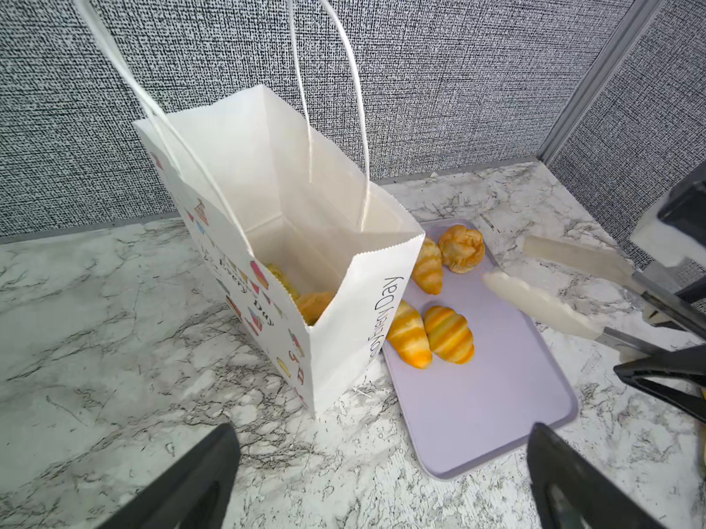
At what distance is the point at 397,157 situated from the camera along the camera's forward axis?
65.6cm

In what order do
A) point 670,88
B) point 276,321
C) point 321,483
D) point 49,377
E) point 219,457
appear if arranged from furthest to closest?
point 670,88 > point 49,377 > point 321,483 > point 276,321 > point 219,457

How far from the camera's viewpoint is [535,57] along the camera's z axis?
58.6 centimetres

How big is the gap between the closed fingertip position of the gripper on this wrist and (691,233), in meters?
0.193

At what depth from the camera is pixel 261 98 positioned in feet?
0.922

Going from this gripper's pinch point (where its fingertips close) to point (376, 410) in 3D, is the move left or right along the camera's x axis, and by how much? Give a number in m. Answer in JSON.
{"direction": "right", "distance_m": 0.026}

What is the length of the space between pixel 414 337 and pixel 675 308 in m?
0.277

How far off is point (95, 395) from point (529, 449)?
47.6 cm

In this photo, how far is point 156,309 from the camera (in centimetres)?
44.6

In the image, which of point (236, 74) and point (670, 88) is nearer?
point (236, 74)

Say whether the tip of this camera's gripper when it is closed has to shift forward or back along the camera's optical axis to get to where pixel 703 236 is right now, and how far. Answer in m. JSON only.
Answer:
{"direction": "forward", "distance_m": 0.046}

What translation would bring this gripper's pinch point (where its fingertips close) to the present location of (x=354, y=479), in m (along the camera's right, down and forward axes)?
(-0.006, 0.189, 0.259)

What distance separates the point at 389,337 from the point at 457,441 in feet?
0.514

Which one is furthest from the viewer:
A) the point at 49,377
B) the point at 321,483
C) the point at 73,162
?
the point at 73,162

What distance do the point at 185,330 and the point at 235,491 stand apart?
0.204 meters

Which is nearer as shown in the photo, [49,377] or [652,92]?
[49,377]

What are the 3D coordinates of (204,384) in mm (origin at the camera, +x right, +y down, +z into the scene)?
(-189, 145, 397)

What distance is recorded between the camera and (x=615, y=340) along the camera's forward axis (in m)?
0.196

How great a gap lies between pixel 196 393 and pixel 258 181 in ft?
0.854

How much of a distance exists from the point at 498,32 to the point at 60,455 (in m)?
0.848

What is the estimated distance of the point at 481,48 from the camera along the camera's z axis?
1.766 ft

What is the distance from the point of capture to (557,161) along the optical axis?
0.790 m

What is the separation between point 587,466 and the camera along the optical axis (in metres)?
0.067

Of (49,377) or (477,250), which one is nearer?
(49,377)

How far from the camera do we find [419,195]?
2.099 feet

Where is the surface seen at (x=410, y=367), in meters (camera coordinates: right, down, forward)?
(0.086, 0.143, 0.428)

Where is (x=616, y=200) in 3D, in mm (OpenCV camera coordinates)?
(646, -148, 669)
